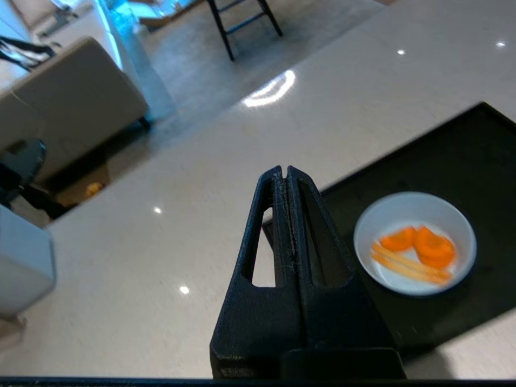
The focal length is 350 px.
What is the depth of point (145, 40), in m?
3.113
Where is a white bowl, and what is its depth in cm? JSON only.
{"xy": [403, 209], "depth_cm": 43.9}
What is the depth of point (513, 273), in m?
0.383
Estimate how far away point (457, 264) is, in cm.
38.0
